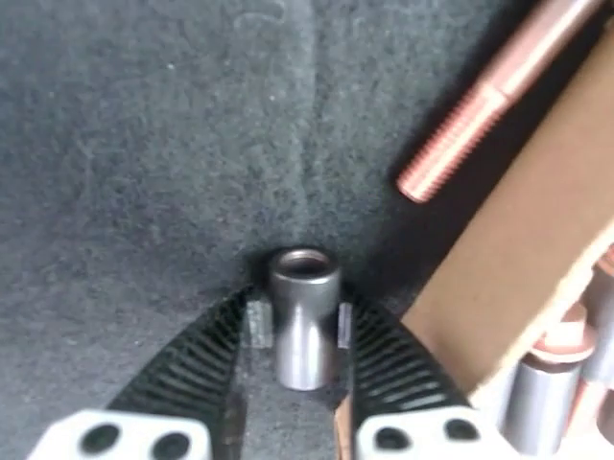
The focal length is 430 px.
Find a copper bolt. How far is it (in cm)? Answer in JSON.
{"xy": [480, 106], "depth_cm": 11.8}
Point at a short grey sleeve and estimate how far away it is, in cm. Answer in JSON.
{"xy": [304, 321], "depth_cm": 12.1}
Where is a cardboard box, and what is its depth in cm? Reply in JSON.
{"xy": [523, 249], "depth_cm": 11.5}
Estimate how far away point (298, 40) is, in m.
0.110
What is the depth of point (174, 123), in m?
0.114
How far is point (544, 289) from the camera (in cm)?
10.7
